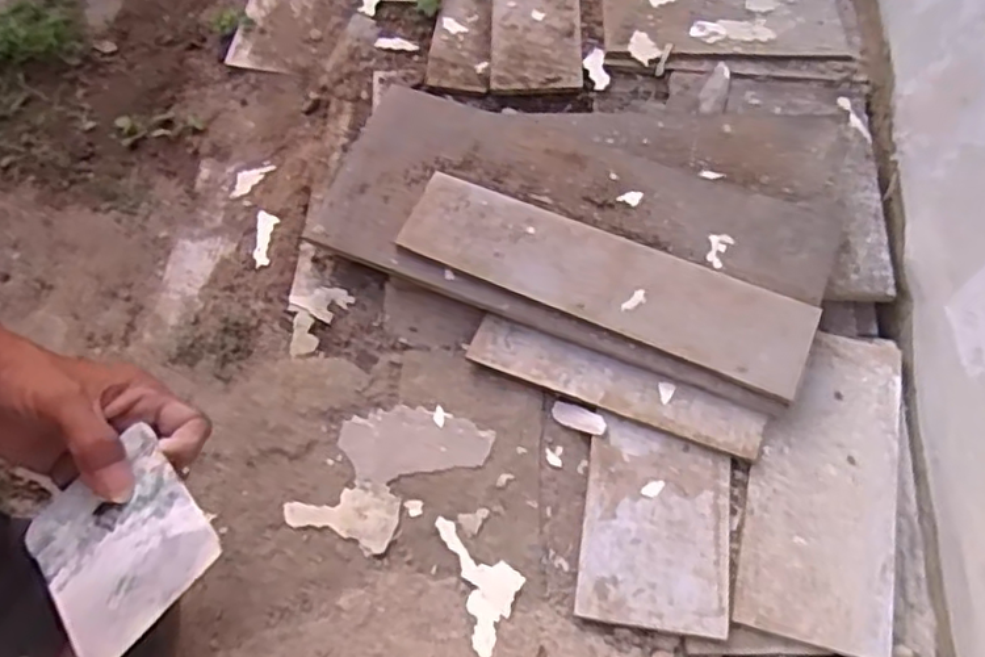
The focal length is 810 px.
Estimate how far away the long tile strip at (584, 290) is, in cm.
54.5
